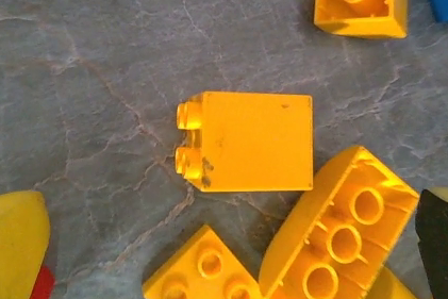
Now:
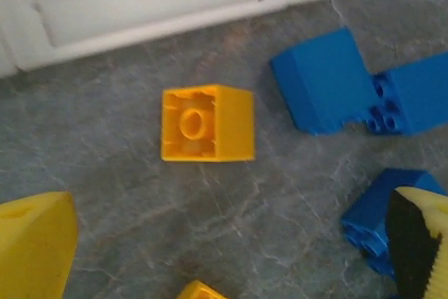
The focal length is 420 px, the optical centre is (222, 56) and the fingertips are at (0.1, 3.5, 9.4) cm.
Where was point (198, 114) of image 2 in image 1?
out of view
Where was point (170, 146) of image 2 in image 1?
[324, 11]
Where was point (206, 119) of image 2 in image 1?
out of view
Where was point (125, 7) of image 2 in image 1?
out of view
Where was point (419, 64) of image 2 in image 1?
out of view
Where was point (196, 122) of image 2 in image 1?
out of view
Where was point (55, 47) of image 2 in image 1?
out of view
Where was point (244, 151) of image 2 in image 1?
[402, 25]
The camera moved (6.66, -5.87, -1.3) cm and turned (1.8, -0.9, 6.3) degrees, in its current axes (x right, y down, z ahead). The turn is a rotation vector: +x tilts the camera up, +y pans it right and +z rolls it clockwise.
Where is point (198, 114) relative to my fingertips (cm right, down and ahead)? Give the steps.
Match in image 1: out of view, so can't triangulate
Estimated depth: about 18.8 cm
Right of the camera = (x - centre x) * depth / focal length = (198 - 222) * 18.8 / 420 = -1.1 cm
Down from the camera = (y - centre y) * depth / focal length = (114 - 56) * 18.8 / 420 = 2.6 cm
Offset = (right, down, depth) - fingertips = (-1.1, 2.6, 18.8) - (0.1, 3.5, 9.4) = (-1.2, -0.9, 9.4) cm
Between the fingers? no
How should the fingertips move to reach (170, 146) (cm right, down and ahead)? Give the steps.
Match in image 1: (324, 11)
Lens distortion: small
Without the rotation = (324, 11) rotated by (-1.8, 0.9, -6.3) degrees = (326, 13)
Shift in x = 326 - 170 = 156 px
Pixels from centre = 326 - 222 = 104 px
Depth = (focal length * move right - pixels from centre * move ahead) / shift = (420 * 6.66 - 104 * (-1.3)) / 156 = (2797.2 - (-135.2)) / 156 = 2932.4 / 156 = 18.8 cm
Right of the camera = (x - centre x) * depth / focal length = (170 - 222) * 18.8 / 420 = -2.3 cm
Down from the camera = (y - centre y) * depth / focal length = (146 - 56) * 18.8 / 420 = 4.0 cm
Offset = (right, down, depth) - fingertips = (-2.3, 4.0, 18.8) - (0.1, 3.5, 9.4) = (-2.4, 0.5, 9.4) cm
Between the fingers? no
